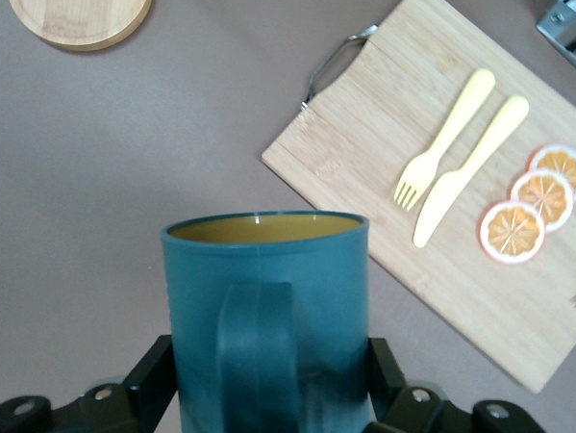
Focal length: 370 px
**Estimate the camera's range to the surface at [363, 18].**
378 mm

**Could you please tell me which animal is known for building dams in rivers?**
The beaver

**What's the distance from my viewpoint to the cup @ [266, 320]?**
99 mm

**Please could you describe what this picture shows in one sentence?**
A gripper's black fingers are on either side of a teal mug above a grey surface, with a wooden board nearby holding a pale yellow fork and knife and three citrus slices.

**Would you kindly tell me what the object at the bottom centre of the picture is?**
It is a teal mug with a yellow inside.

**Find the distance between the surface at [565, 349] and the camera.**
327 mm

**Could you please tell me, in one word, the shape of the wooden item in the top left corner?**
Round

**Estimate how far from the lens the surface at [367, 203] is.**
339 mm

